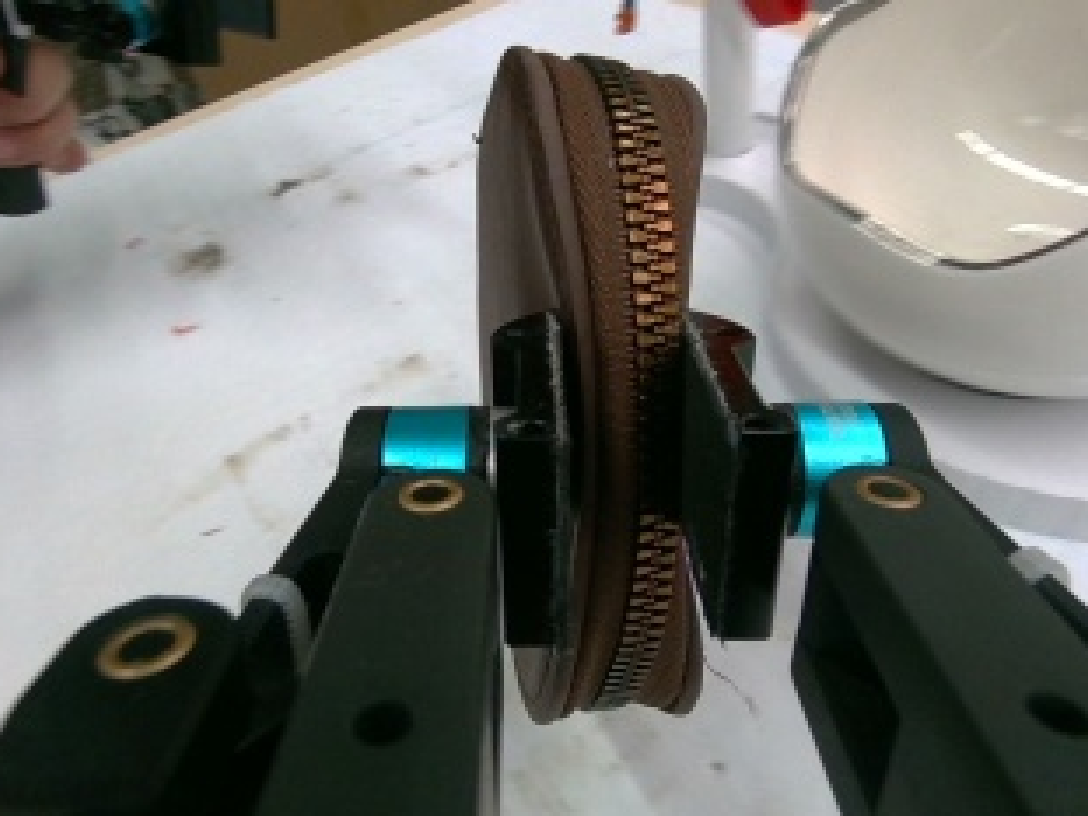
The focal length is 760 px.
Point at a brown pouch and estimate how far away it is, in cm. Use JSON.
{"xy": [596, 124], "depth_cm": 10.9}
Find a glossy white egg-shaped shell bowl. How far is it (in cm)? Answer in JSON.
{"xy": [1044, 148], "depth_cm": 23.5}
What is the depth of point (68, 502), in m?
0.255
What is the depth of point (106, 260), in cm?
36.9
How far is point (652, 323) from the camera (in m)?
0.107
